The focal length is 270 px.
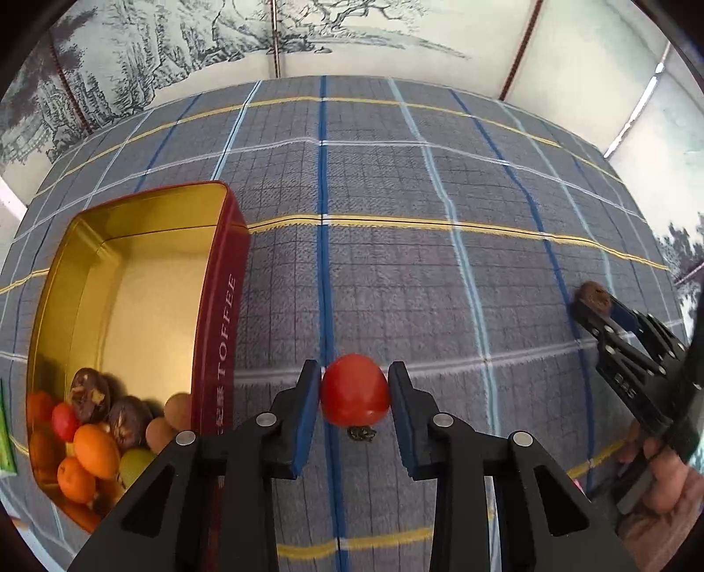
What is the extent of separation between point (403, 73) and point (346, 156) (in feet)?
1.25

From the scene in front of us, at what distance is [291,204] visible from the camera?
19.8cm

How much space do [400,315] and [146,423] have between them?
0.18 metres

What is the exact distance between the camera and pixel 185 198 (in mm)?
152

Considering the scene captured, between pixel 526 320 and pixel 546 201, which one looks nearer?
pixel 526 320

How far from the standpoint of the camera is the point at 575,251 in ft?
0.69

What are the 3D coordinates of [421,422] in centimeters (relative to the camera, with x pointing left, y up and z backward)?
(-2.1, -3.8, -7.5)

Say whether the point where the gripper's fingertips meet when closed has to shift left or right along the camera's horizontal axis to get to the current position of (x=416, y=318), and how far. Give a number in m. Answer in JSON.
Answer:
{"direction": "right", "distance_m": 0.041}

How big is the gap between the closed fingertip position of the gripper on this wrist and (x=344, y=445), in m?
0.05

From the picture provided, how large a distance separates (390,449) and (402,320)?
80 mm

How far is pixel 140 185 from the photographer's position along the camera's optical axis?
8.16 inches

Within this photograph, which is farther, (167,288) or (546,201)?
(546,201)

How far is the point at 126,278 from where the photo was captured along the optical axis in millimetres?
164

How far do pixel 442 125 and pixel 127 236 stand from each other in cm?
36.3

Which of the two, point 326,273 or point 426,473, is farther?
point 326,273

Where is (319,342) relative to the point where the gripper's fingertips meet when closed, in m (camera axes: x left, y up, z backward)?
(0.020, 0.008, -0.028)

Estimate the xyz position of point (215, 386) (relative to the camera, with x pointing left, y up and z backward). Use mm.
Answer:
(68, -44, -117)

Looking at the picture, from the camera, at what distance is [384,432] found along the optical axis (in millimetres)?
140

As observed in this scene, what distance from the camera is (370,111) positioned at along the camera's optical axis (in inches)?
10.60

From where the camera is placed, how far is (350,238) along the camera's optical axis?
0.19 m

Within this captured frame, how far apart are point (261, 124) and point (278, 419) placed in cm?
30.3

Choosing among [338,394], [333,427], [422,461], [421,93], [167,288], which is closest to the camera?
[422,461]

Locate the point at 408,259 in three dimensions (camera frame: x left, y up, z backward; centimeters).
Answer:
(-3.9, 2.7, -18.7)

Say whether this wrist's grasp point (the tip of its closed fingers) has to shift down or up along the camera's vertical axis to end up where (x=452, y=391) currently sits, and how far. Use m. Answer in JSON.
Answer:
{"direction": "down", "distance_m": 0.023}

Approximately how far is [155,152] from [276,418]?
348 mm

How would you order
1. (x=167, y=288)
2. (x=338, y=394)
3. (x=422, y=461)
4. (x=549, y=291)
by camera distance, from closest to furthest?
(x=422, y=461) → (x=338, y=394) → (x=167, y=288) → (x=549, y=291)

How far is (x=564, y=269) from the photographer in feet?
0.65
